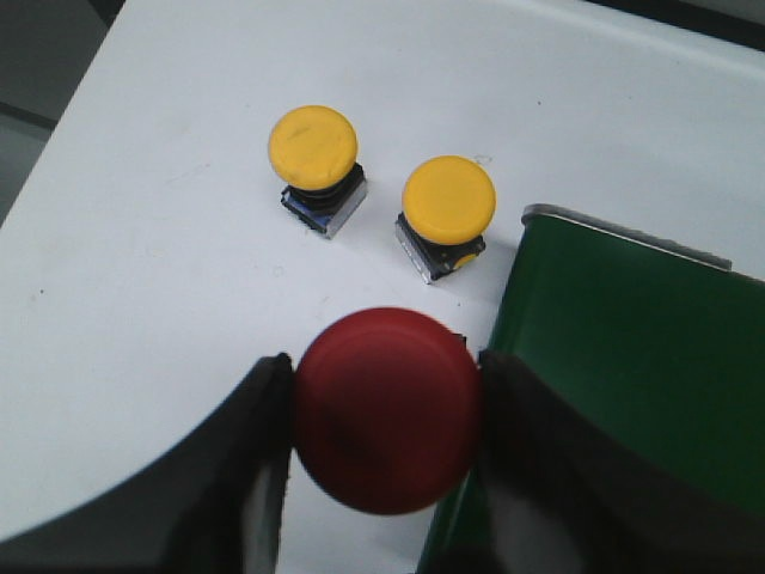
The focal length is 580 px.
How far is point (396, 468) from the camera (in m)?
0.109
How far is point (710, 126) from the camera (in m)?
0.326
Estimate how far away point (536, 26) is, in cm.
34.5
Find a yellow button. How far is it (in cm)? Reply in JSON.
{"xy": [312, 142], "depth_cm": 24.6}
